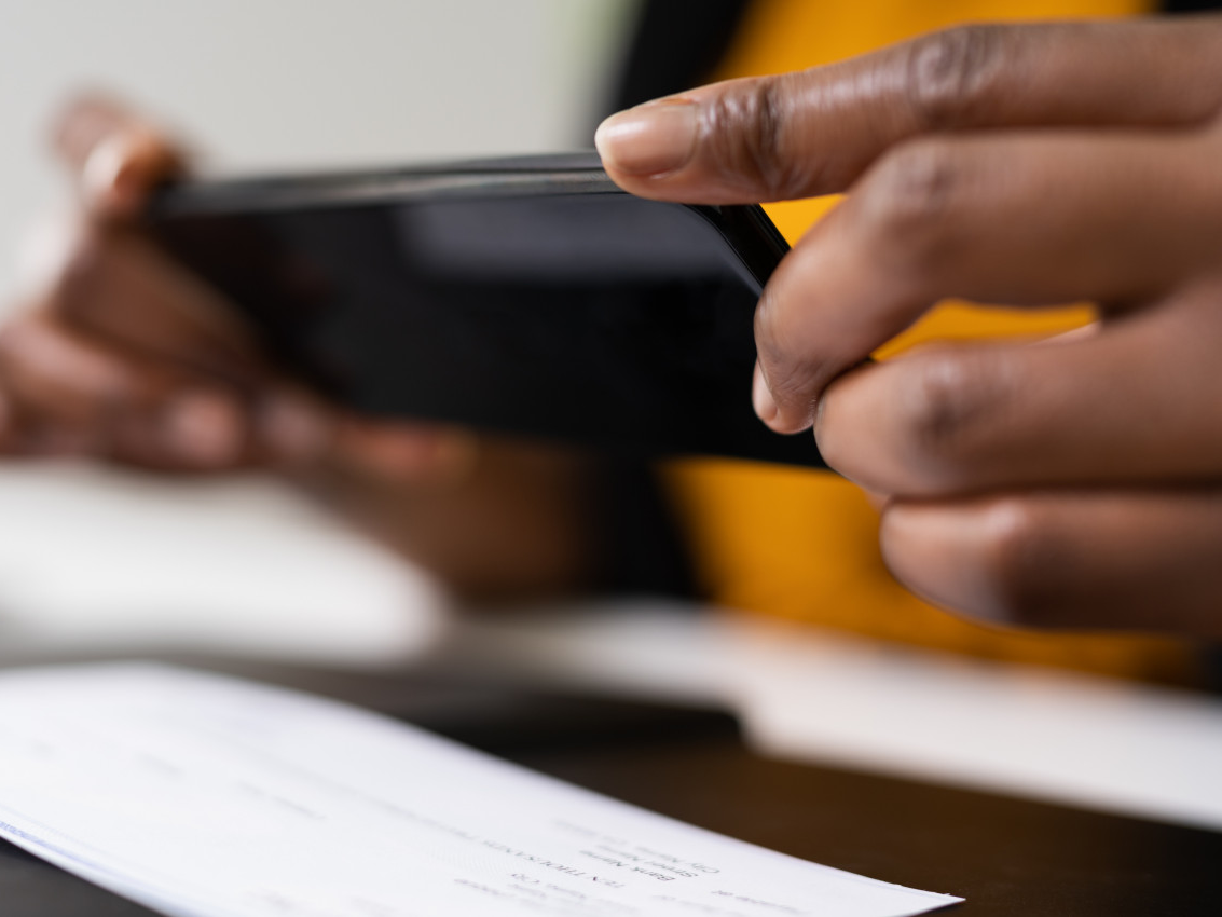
Need depth of the black smartphone at pixel (498,298) from the camera.

40.5 centimeters.

